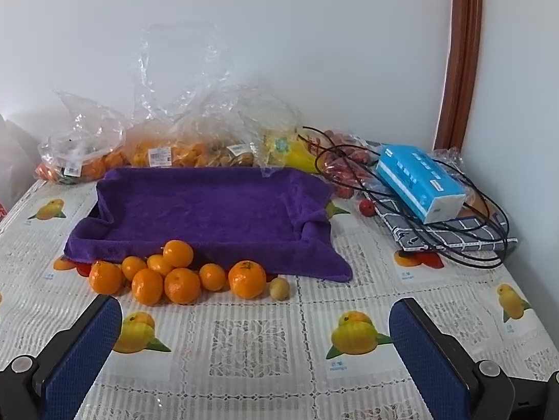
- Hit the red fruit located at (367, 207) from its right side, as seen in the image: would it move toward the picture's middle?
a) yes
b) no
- a
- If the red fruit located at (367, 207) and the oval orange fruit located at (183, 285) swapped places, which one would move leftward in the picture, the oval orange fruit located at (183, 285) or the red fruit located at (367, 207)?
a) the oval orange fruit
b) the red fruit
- b
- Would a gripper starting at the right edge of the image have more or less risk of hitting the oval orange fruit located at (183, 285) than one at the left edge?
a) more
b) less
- b
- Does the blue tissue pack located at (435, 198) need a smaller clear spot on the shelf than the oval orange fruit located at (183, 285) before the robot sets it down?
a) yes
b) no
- b
